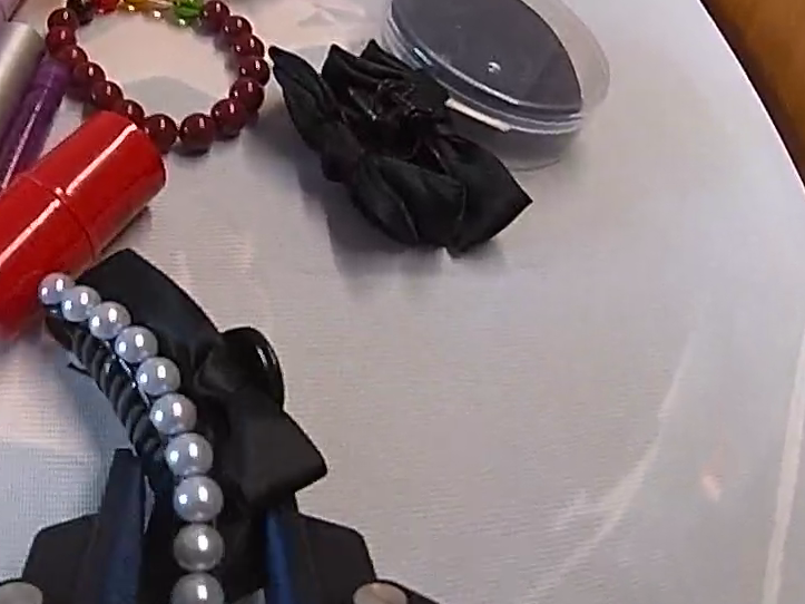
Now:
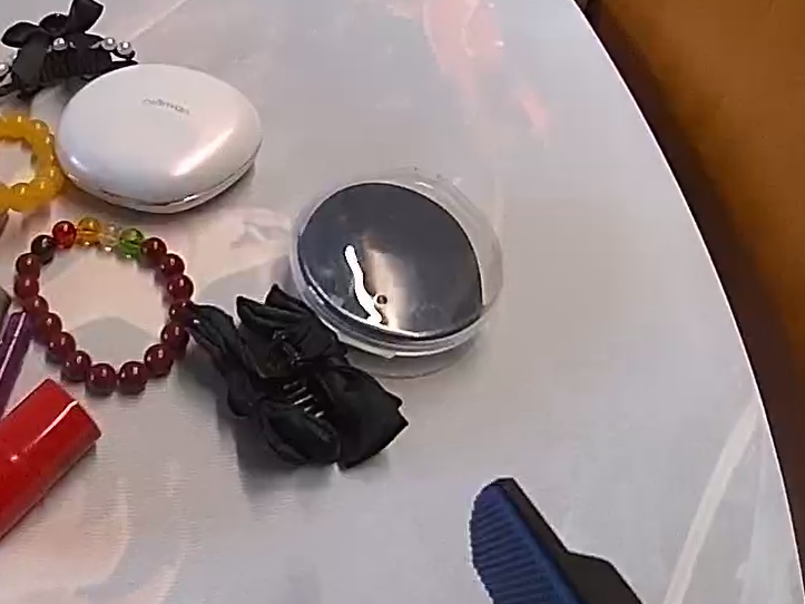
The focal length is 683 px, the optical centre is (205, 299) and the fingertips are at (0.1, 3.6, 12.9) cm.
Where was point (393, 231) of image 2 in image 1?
[489, 14]
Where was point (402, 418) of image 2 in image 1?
[525, 195]
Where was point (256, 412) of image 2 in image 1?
[362, 167]
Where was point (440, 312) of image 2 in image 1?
[557, 89]
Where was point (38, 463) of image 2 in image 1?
[86, 204]
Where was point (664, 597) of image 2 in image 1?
[785, 440]
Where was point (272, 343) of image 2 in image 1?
[377, 93]
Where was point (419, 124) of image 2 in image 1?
out of view
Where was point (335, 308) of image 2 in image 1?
[445, 68]
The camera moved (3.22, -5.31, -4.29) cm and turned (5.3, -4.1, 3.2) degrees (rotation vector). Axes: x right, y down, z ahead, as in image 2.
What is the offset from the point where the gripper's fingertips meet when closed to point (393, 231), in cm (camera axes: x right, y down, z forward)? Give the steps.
In image 1: (489, 14)
Lens distortion: too large to triangulate
Estimated depth ≈ 23.1 cm
Right of the camera ≈ 6.6 cm
Down from the camera ≈ -2.4 cm
Offset = (right, down, depth) - fingertips = (6.6, -2.4, 23.1) - (0.1, 3.6, 12.9) = (6.5, -6.0, 10.2) cm
Is that point where the fingertips would close? no
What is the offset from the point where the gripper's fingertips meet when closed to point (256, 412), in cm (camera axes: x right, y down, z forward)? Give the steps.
In image 1: (362, 167)
Lens distortion: small
With the camera's turn undone = (362, 167) rotated by (-5.3, 4.1, -3.2) degrees = (406, 220)
Shift in y = 220 - 412 = -192 px
Pixels from centre = 220 - 299 = -79 px
Depth = (focal length × move down - pixels from centre × move ahead) / shift = (683 × (-5.31) - (-79) × (-4.29)) / (-192) = (-3626.73 - 338.91) / (-192) = -3965.64 / (-192) = 20.7 cm
Right of the camera = (x - centre x) × depth / focal length = (256 - 205) × 20.7 / 683 = 1.5 cm
Down from the camera = (y - centre y) × depth / focal length = (412 - 299) × 20.7 / 683 = 3.4 cm
Offset = (right, down, depth) - fingertips = (1.5, 3.4, 20.7) - (0.1, 3.6, 12.9) = (1.4, -0.2, 7.8) cm
Is that point where the fingertips would close? no
